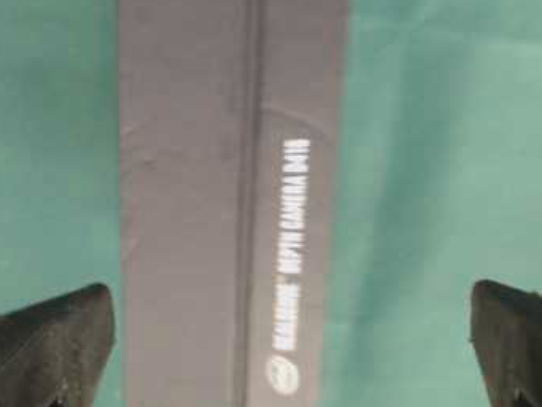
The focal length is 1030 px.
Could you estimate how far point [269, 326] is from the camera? I'd estimate 27 cm.
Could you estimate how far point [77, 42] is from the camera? I'd estimate 33 cm.
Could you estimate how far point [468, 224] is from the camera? I'd estimate 36 cm.
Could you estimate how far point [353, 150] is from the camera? I'd estimate 35 cm.
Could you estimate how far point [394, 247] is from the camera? I'd estimate 36 cm.
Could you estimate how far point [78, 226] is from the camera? I'd estimate 36 cm.
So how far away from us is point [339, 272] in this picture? I'd say 37 cm.
